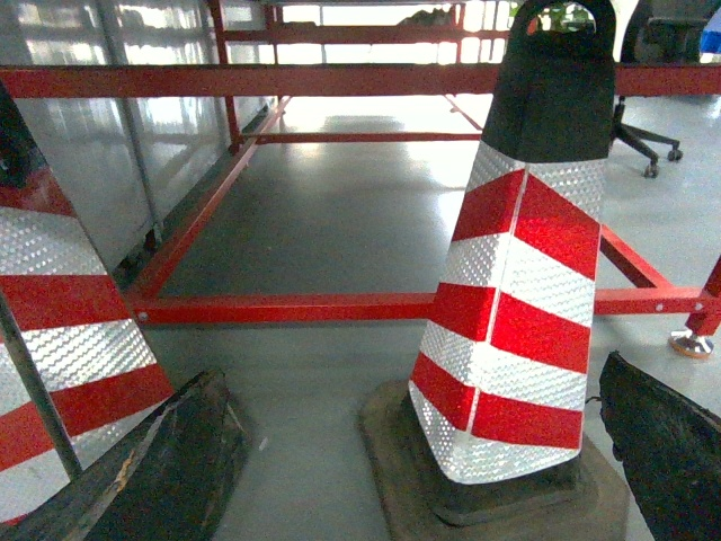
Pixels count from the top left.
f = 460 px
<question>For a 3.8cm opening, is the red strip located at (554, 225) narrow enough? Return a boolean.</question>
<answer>False</answer>
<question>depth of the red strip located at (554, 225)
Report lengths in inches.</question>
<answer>18.5in.</answer>
